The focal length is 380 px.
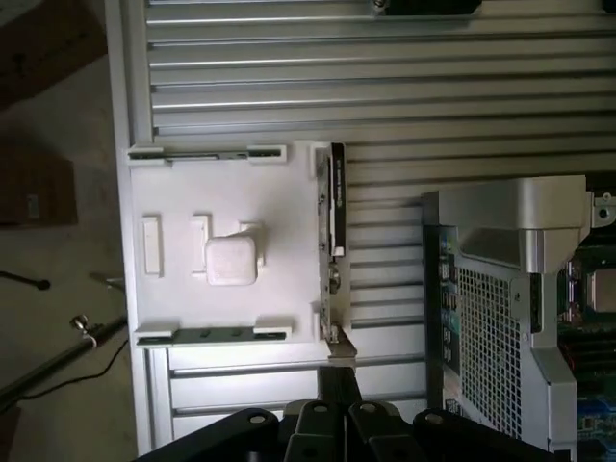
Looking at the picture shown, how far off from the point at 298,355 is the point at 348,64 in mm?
292

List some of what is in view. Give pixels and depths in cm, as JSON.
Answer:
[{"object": "white holder", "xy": [232, 193], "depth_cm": 36.0}, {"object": "ram", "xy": [337, 201], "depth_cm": 29.3}]

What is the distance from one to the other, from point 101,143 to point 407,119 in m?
1.122

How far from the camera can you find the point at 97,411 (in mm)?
1233

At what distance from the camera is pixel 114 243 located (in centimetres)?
120.0

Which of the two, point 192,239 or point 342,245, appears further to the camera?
point 192,239

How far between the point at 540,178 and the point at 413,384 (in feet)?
0.846

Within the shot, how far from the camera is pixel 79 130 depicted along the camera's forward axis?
1.189 meters

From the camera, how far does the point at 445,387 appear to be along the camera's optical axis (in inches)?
14.30

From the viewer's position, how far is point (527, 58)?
1.236ft

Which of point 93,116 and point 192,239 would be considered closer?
point 192,239

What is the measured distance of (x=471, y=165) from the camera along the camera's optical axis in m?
0.379

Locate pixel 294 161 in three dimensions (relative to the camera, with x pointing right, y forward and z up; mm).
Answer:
(-12, 360, 70)

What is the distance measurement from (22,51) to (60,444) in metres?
1.208

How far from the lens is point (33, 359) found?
3.984 ft

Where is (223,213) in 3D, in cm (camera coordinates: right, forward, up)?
(-7.9, 36.0, 2.1)

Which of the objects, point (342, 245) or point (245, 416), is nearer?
point (245, 416)

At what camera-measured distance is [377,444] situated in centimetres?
8.5
